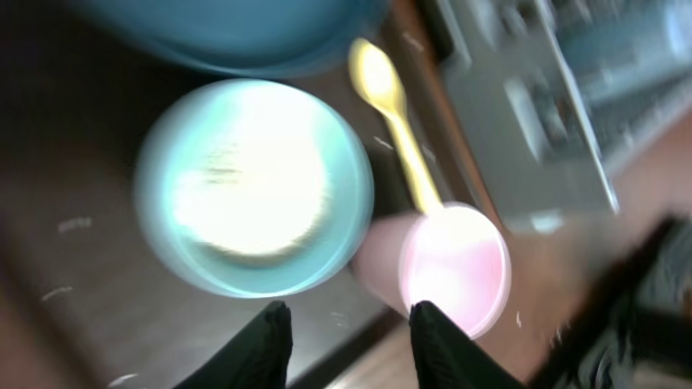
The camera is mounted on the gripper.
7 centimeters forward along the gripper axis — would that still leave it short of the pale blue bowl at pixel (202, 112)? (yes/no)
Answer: yes
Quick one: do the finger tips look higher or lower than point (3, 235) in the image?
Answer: lower
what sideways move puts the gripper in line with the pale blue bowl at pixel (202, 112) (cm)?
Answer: 7.9 centimeters left
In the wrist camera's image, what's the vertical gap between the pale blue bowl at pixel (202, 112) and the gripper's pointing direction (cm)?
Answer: 2.8 centimeters up
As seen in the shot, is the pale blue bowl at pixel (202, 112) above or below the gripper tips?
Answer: above
